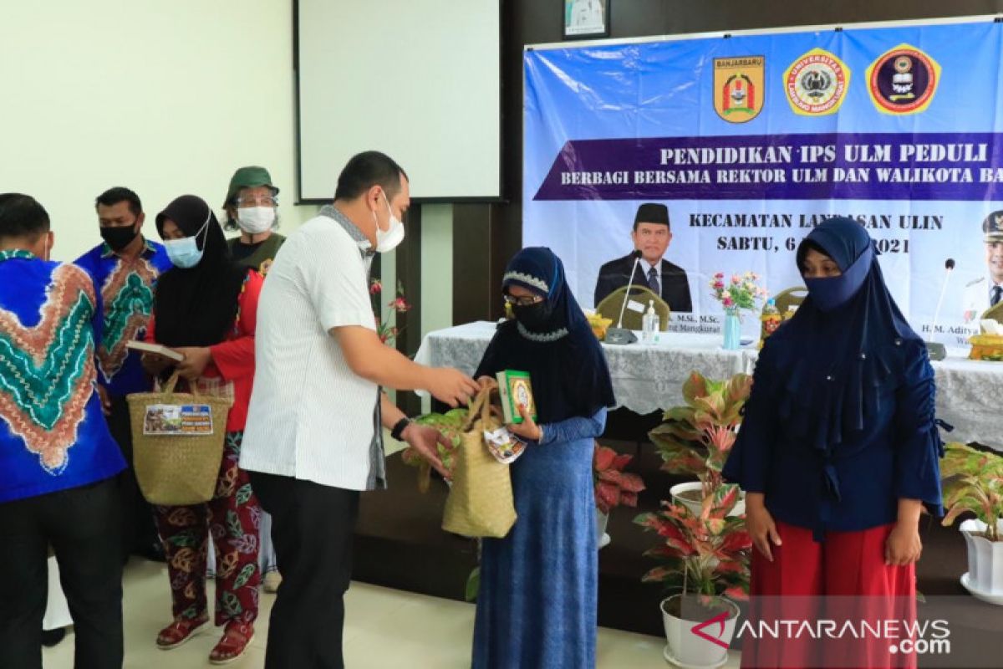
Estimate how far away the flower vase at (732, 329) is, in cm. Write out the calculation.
Edge pixels: (732, 308), (731, 350)
Actual span ≈ 19.0 cm
Apparent span = √((732 − 731)² + (350 − 308)²) = 42 px
Focal length ≈ 870 px
Depth = focal length × actual span ÷ apparent span = 870 × 19.0 ÷ 42 = 393.6 cm
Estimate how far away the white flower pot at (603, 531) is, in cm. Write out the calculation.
Edge pixels: (600, 510), (601, 549)
Actual span ≈ 14.4 cm
Apparent span = √((601 − 600)² + (549 − 510)²) = 39 px
Depth = focal length × actual span ÷ apparent span = 870 × 14.4 ÷ 39 = 321.2 cm
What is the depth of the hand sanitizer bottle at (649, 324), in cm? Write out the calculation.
Edge pixels: (652, 299), (650, 343)
Actual span ≈ 20.8 cm
Apparent span = √((652 − 650)² + (343 − 299)²) = 44 px
Depth = focal length × actual span ÷ apparent span = 870 × 20.8 ÷ 44 = 411.3 cm
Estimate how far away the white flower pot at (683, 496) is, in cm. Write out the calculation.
Edge pixels: (695, 481), (695, 515)
Actual span ≈ 12.7 cm
Apparent span = 515 − 481 = 34 px
Depth = focal length × actual span ÷ apparent span = 870 × 12.7 ÷ 34 = 325.0 cm
